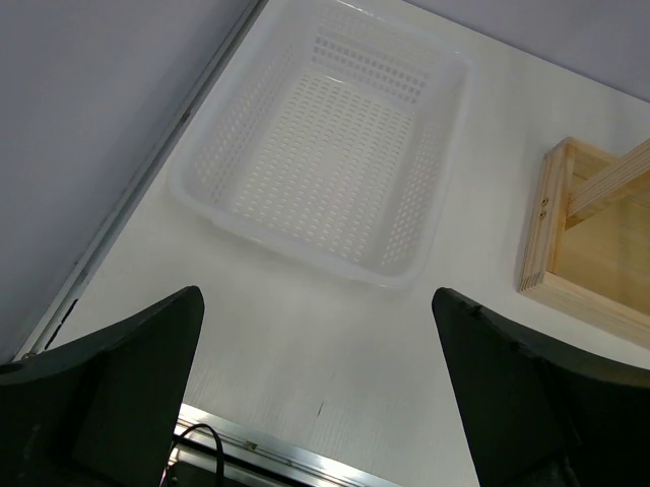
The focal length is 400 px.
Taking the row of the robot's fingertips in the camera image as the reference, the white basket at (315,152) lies above it.
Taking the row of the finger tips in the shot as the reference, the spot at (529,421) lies below it.
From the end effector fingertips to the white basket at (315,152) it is 0.405 m.
